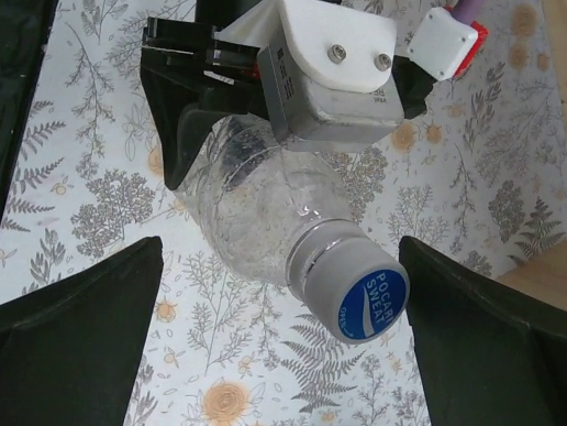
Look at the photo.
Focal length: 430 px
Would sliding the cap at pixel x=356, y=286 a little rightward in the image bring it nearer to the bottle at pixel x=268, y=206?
no
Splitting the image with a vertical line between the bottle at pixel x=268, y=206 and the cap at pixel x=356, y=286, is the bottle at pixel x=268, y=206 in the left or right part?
left
